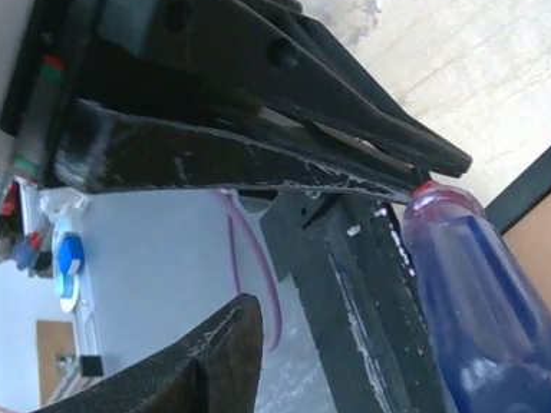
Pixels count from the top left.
Of the pair the point at <289, 309> and the point at <340, 177>, the one farther out is the point at <289, 309>.
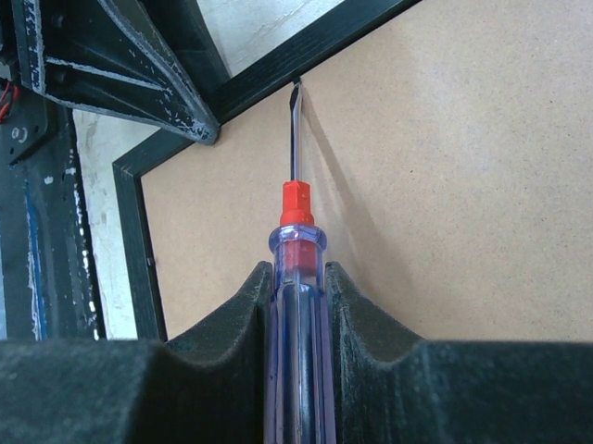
Of the pair the point at <512, 284> and the point at <234, 288>, the one farther out is the point at <234, 288>.
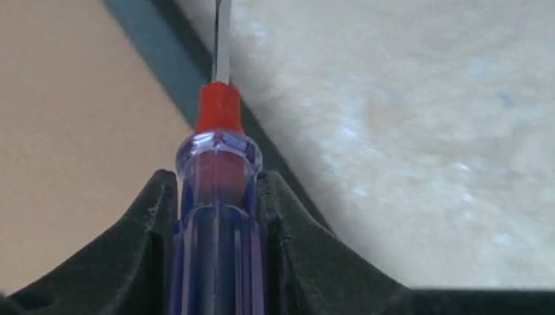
Of the pair the point at <19, 114> and the point at <307, 284>, the one farther out is the point at <19, 114>.
